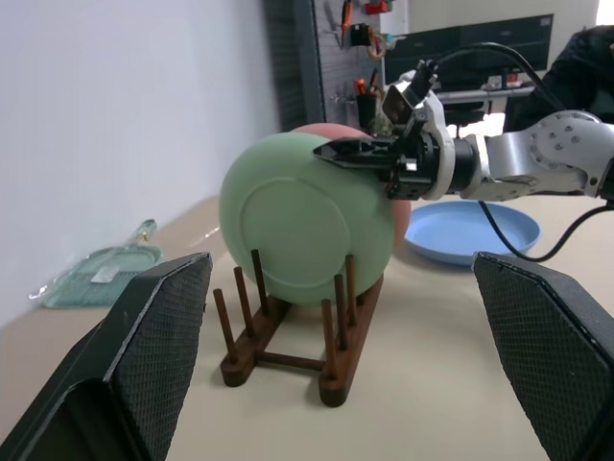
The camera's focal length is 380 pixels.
> how far away is the point at (80, 280) from the camera in this shot
Answer in a sentence.
The point at (80, 280) lies at roughly 21.6 inches from the camera.
> Please tell me the depth of the point at (585, 50) as seen from the camera. Answer in a sentence.
Measured from the camera, the point at (585, 50) is 41.1 inches away.
> Find the depth of the point at (191, 314). Answer in a sentence.
The distance from the camera to the point at (191, 314) is 3.4 inches.
> State how much farther from the camera the point at (273, 409) is than the point at (553, 272). Answer in a sentence.
The point at (273, 409) sits deeper in the scene than the point at (553, 272), by 9.3 inches.
